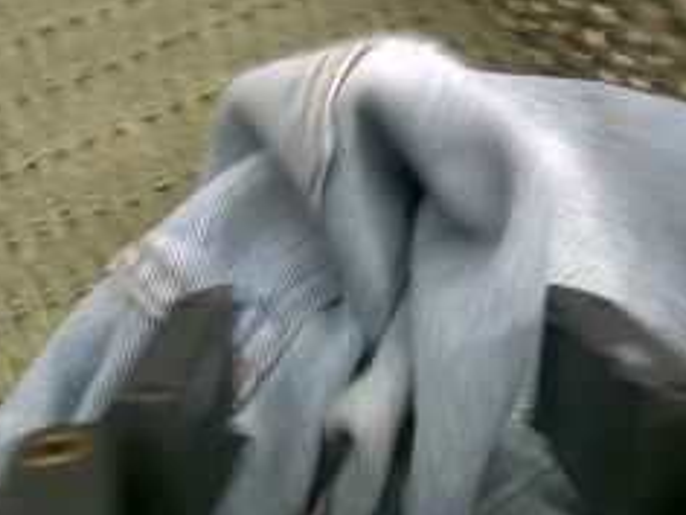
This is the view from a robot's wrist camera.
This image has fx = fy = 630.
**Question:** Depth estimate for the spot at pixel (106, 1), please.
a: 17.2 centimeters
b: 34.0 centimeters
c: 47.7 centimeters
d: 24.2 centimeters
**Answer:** d

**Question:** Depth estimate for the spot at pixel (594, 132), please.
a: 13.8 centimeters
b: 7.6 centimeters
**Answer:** a

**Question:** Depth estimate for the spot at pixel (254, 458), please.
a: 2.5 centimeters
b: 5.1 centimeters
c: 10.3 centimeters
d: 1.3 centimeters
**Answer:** c

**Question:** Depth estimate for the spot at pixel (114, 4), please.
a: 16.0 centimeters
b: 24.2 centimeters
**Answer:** b

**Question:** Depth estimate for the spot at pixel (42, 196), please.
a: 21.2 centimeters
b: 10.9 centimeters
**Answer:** a

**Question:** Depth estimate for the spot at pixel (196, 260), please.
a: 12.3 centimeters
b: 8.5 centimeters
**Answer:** a

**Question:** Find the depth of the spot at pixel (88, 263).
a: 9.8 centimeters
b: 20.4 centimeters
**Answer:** b

